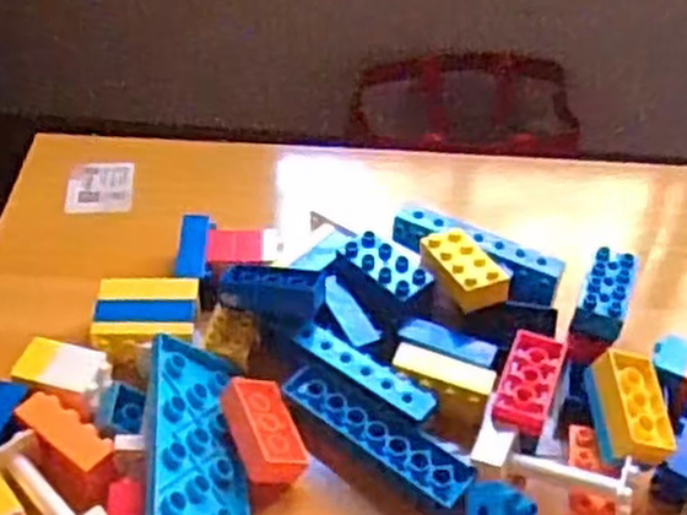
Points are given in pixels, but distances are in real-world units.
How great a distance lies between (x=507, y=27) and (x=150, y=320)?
807 mm

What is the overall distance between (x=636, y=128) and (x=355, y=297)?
77.7 cm

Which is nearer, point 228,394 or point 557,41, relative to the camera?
point 228,394

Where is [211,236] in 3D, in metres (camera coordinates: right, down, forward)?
(-0.093, -0.015, 0.663)

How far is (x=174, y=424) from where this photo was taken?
1.778ft

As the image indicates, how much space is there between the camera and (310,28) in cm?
126.6

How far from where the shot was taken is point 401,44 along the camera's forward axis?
4.190ft

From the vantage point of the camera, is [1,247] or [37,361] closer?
[37,361]

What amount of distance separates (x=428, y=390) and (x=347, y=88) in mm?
790

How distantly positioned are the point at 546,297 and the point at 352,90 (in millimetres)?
716

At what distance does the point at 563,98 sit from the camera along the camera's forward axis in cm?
126.8

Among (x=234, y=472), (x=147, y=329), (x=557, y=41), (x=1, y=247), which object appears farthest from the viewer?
(x=557, y=41)

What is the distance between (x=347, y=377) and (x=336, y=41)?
785mm

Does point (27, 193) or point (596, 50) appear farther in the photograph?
point (596, 50)

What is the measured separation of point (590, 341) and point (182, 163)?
38.3 cm

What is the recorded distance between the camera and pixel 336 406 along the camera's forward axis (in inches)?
22.62

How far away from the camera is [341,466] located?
1.806 ft

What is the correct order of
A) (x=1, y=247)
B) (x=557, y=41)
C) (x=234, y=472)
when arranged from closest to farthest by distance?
(x=234, y=472)
(x=1, y=247)
(x=557, y=41)

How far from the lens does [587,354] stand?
0.59 meters

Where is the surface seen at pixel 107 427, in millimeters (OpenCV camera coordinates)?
(-139, 100, 553)

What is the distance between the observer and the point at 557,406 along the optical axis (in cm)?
60.4

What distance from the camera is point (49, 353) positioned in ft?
1.91

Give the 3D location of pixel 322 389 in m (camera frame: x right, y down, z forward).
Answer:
(-0.013, 0.082, 0.581)
